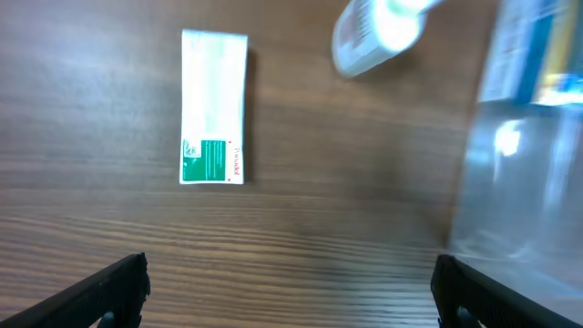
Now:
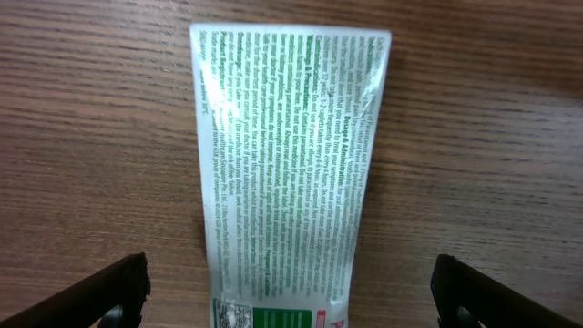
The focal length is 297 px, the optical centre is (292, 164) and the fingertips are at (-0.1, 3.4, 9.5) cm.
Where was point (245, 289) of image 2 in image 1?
[197, 129]
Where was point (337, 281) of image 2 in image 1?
[236, 125]
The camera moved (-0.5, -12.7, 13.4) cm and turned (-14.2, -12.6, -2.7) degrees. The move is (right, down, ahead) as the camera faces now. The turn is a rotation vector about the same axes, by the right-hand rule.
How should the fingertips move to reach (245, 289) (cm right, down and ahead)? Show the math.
Same point in image 1: (197, 129)
Lens distortion: small
Corrected for the turn = (197, 129) rotated by (14.2, 12.6, 2.7) degrees = (265, 51)
Shift in y = 51 − 289 = -238 px
Pixels from centre = 51 − 164 = -113 px
Depth = (focal length × move down − pixels from centre × move ahead) ÷ shift = (297 × (-12.7) − (-113) × 13.4) ÷ (-238) = (-3771.9 − (-1514.2)) ÷ (-238) = -2257.7 ÷ (-238) = 9.5 cm
Right of the camera = (x − centre x) × depth ÷ focal length = (245 − 292) × 9.5 ÷ 297 = -1.5 cm
Down from the camera = (y − centre y) × depth ÷ focal length = (289 − 164) × 9.5 ÷ 297 = 4.0 cm
Offset = (right, down, depth) − fingertips = (-1.5, 4.0, 9.5) − (-0.1, 3.4, 9.5) = (-1.4, 0.6, 0.0) cm
Between the fingers? yes
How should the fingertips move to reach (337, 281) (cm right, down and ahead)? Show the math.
Same point in image 1: (236, 125)
Lens distortion: small
Corrected for the turn = (236, 125) rotated by (14.2, 12.6, 2.7) degrees = (305, 46)
Shift in y = 46 − 281 = -235 px
Pixels from centre = 46 − 164 = -118 px
Depth = (focal length × move down − pixels from centre × move ahead) ÷ shift = (297 × (-12.7) − (-118) × 13.4) ÷ (-235) = (-3771.9 − (-1581.2)) ÷ (-235) = -2190.7 ÷ (-235) = 9.3 cm
Right of the camera = (x − centre x) × depth ÷ focal length = (337 − 292) × 9.3 ÷ 297 = 1.4 cm
Down from the camera = (y − centre y) × depth ÷ focal length = (281 − 164) × 9.3 ÷ 297 = 3.7 cm
Offset = (right, down, depth) − fingertips = (1.4, 3.7, 9.3) − (-0.1, 3.4, 9.5) = (1.5, 0.3, -0.2) cm
Between the fingers? yes
